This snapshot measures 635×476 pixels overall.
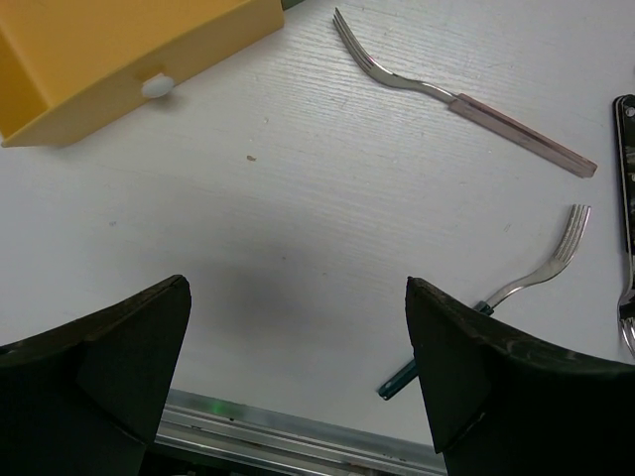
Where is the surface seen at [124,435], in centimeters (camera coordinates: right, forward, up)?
(-4.8, 9.9, -5.0)

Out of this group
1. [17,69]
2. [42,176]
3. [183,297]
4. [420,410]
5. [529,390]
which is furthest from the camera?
[420,410]

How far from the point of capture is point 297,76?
0.895 feet

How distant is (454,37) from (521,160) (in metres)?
0.099

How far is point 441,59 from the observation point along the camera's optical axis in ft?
0.877

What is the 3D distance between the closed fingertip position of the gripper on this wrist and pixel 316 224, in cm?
15.2

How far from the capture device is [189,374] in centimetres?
33.3

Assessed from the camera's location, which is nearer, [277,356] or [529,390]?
[529,390]

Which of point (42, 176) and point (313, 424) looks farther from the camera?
point (313, 424)

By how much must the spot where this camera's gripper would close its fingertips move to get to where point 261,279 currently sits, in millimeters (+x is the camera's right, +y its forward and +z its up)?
(-33, 160, -13)

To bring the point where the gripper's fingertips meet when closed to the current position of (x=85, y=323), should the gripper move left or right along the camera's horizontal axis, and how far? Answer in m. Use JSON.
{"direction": "left", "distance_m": 0.050}

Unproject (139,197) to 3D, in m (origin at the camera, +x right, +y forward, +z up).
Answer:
(-0.131, 0.297, 0.034)

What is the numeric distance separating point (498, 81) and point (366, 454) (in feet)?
1.068

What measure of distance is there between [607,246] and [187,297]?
0.312 m

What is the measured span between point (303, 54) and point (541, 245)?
0.746 feet

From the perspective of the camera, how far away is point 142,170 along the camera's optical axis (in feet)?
0.957

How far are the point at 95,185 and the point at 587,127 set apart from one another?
365 mm

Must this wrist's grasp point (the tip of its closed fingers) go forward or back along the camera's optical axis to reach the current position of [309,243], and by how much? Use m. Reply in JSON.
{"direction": "forward", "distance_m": 0.152}

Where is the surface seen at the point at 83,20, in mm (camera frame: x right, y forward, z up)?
(-157, 267, 153)

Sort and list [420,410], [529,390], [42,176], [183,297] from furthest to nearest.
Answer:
1. [420,410]
2. [42,176]
3. [183,297]
4. [529,390]

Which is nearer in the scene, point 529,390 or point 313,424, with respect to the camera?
point 529,390

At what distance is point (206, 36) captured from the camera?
222mm

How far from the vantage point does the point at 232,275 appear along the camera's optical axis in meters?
0.310

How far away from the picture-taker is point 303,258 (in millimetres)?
305

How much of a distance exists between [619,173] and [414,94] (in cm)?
16.2

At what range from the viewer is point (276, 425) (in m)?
0.346

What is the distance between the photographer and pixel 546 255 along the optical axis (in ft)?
0.978
